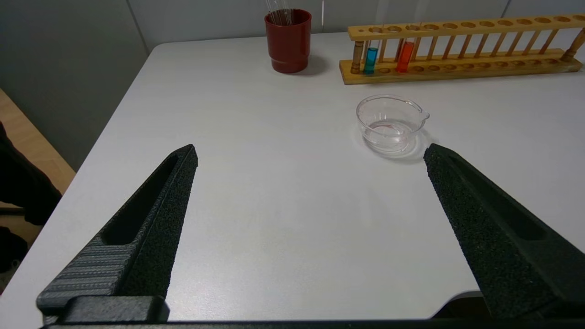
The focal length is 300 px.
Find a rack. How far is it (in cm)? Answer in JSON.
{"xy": [496, 62], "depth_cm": 50.2}
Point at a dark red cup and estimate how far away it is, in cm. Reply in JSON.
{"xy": [289, 37], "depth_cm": 48.7}
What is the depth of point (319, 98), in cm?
48.1
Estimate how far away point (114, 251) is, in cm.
7.2
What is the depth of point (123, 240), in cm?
7.6
